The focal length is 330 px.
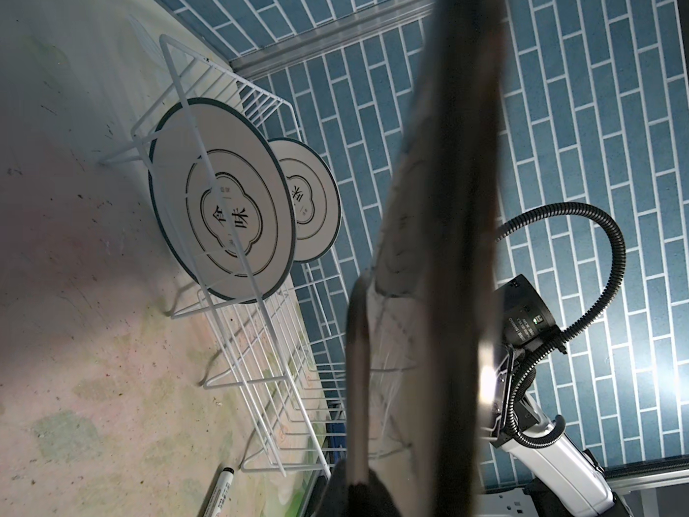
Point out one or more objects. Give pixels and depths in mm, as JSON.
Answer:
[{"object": "round plate", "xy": [258, 190], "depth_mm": 320}]

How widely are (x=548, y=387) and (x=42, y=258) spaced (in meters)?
0.838

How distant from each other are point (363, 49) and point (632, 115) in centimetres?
54.0

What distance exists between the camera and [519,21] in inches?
25.22

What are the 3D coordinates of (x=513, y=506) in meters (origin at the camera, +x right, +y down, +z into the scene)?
(0.242, 0.330, 0.431)

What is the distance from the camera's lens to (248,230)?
33.9 centimetres

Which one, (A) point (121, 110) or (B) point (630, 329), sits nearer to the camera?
(A) point (121, 110)

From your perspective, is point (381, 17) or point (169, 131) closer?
point (169, 131)

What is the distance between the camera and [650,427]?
65.1 cm

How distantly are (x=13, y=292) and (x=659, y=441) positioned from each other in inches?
41.96

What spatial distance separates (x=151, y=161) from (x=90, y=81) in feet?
0.285

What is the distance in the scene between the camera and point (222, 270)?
36.7 cm

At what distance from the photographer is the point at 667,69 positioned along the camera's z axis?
0.590m

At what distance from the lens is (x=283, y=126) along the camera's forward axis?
74.4 cm

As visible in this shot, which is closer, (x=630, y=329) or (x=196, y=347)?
(x=196, y=347)

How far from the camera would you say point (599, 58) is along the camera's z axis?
0.615m

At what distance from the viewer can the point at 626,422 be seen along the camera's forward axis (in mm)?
660

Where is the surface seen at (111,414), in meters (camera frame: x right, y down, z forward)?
(-0.182, 0.116, 0.272)
